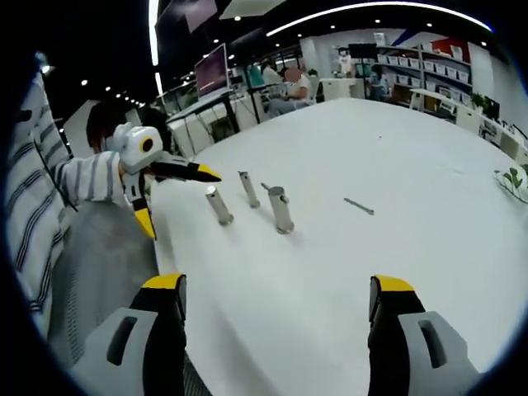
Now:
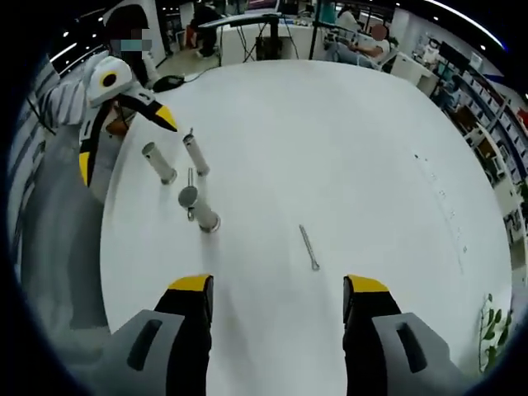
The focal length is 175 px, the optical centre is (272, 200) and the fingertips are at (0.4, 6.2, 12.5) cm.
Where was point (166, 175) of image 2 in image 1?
[225, 217]
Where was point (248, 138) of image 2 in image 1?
[270, 177]
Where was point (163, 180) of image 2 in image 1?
[223, 222]
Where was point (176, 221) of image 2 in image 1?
[255, 239]
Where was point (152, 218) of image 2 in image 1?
[228, 250]
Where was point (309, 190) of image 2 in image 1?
[335, 182]
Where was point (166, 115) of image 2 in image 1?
[207, 169]
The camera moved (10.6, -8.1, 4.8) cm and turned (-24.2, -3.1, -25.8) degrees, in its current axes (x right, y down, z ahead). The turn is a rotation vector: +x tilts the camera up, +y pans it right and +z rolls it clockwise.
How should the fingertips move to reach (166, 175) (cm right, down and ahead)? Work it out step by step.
Same point in image 1: (225, 217)
Lens distortion: too large to triangulate
Estimated depth ≈ 20.1 cm
Right of the camera ≈ -14.2 cm
Down from the camera ≈ -3.4 cm
Offset = (right, down, depth) - fingertips = (-14.2, -3.4, 20.1) - (0.4, 6.2, 12.5) = (-14.6, -9.6, 7.6) cm
Would closing now pinch that exact spot? no
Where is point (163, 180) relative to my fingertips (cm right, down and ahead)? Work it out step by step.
Same point in image 1: (223, 222)
Lens distortion: too large to triangulate
Estimated depth ≈ 20.7 cm
Right of the camera ≈ -15.0 cm
Down from the camera ≈ -2.8 cm
Offset = (right, down, depth) - fingertips = (-15.0, -2.8, 20.7) - (0.4, 6.2, 12.5) = (-15.4, -9.0, 8.2) cm
Would closing now pinch that exact spot? no
